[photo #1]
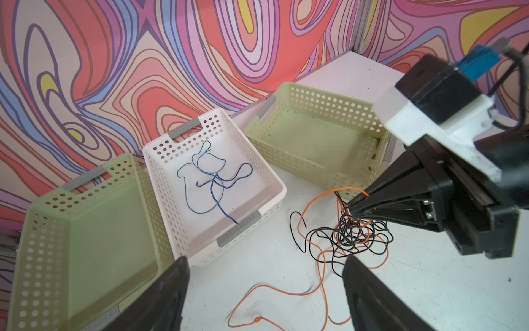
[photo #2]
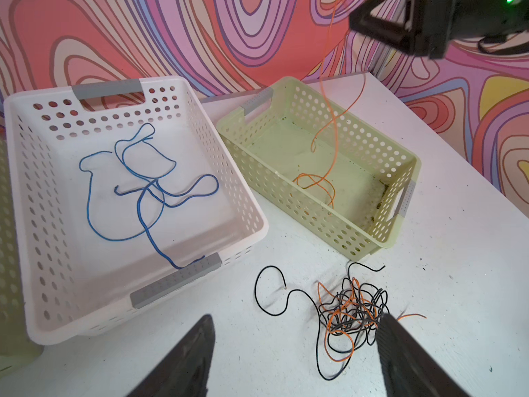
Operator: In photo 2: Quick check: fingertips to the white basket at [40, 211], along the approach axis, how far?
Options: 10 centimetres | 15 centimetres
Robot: 15 centimetres
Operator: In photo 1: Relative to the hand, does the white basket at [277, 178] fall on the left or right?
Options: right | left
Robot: right
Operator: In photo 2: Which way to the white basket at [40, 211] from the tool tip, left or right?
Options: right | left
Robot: left
